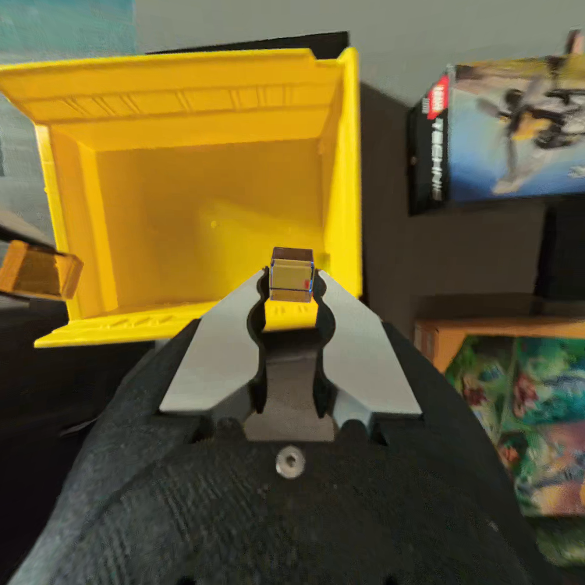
Query: Guess how far pixel column 505, row 43 is from the lens.
A. 19 centimetres B. 33 centimetres C. 57 centimetres
Result: B
Query: Compute the norm of the vector from pixel column 505, row 43 to pixel column 254, row 209.
A. 41 centimetres B. 22 centimetres
Result: A
Query: Can you tell if pixel column 169, row 391 is closer to the camera than pixel column 39, row 47?
A. No B. Yes
Result: B
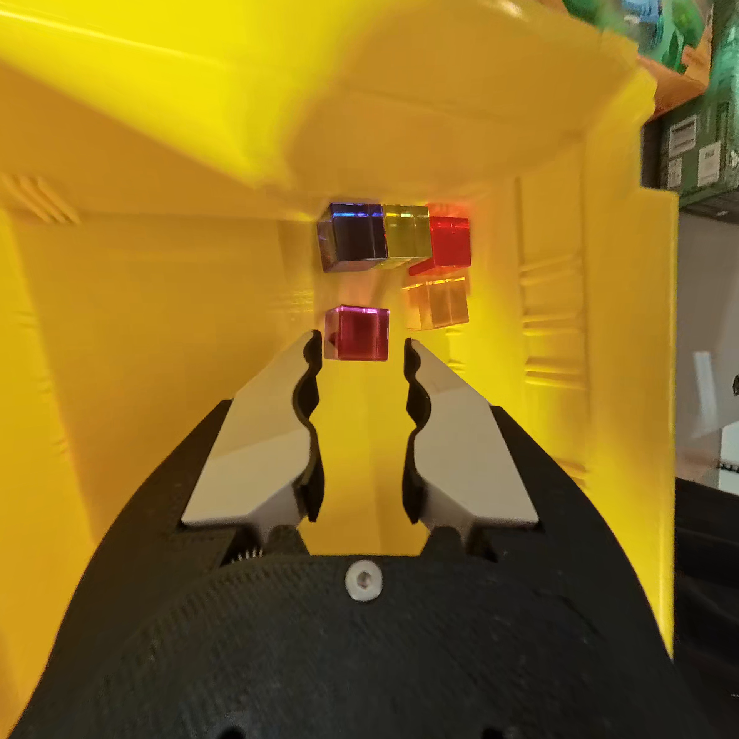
Query: Guess how far pixel column 53, row 693 is from the lens.
A. 1 centimetre B. 4 centimetres C. 2 centimetres
Result: B
Query: Compute the norm of the vector from pixel column 131, row 450 to pixel column 527, row 63.
A. 9 centimetres B. 18 centimetres
Result: B
Query: Can you tell if pixel column 53, row 562 is closer to the camera than pixel column 99, row 121?
A. Yes B. No
Result: B
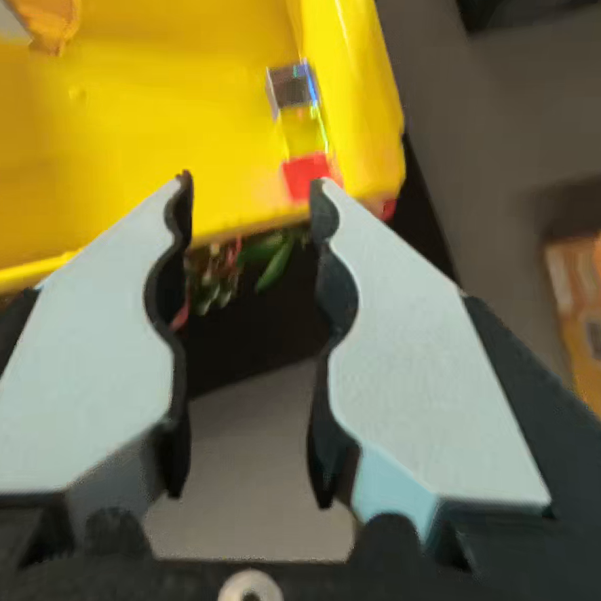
Query: Guess how far pixel column 530, row 307 is from the lens.
A. 11 centimetres B. 39 centimetres C. 21 centimetres
Result: B
Query: Compute the norm of the vector from pixel column 384, row 100 to pixel column 530, row 307.
A. 81 centimetres B. 43 centimetres C. 12 centimetres D. 23 centimetres
Result: D
Query: Can you tell if pixel column 515, row 431 is closer to the camera than pixel column 126, row 580?
A. Yes B. No
Result: B
